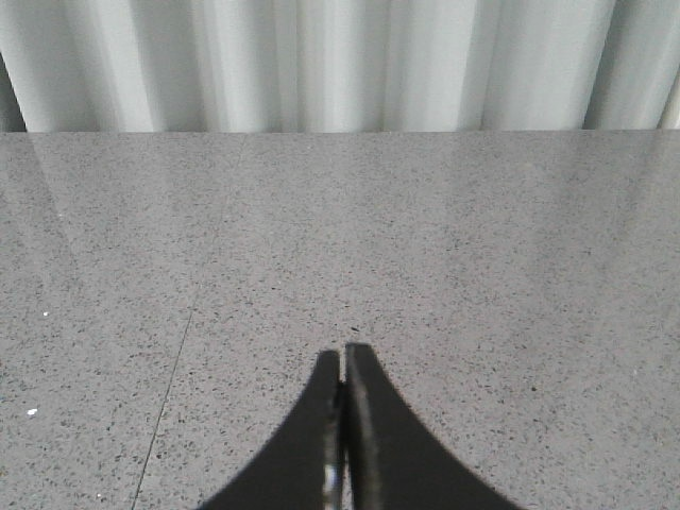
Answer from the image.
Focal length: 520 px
**Question:** Nearer to camera: point <572, 355>, or point <527, 213>?
**Answer:** point <572, 355>

**Question:** How far does the camera sit from point <611, 16>? A rough figure will do.
**Answer:** 64 cm

**Question:** Point <487, 407> and point <251, 205>: which is further from the camera?
**Answer:** point <251, 205>

**Question:** From the camera, how far is point <188, 394>? A rough figure will do.
**Answer:** 34 cm

